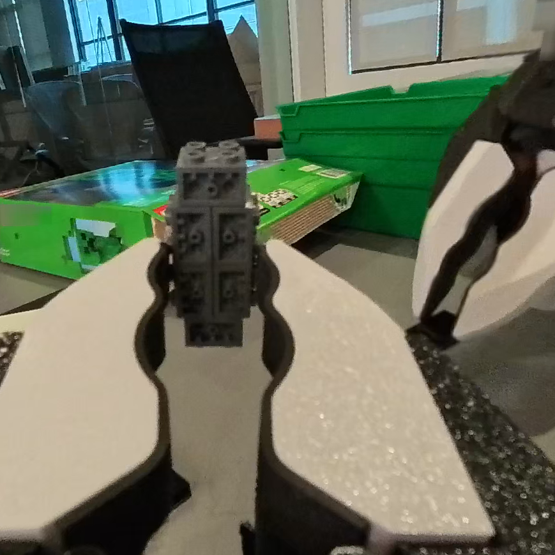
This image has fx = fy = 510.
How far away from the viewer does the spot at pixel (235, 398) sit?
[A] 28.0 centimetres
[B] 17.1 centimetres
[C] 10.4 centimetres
[A]
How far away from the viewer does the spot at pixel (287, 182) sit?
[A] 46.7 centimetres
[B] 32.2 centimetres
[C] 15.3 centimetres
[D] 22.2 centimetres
[A]
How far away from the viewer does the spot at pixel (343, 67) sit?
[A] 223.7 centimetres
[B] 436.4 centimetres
[B]
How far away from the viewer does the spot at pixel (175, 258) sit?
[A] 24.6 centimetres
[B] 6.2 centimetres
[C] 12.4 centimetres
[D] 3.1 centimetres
[C]
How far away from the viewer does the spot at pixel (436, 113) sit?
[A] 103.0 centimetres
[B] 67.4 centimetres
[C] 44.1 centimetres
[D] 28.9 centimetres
[C]
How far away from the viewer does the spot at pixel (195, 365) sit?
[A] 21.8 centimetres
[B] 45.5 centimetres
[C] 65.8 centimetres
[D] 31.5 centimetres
[D]
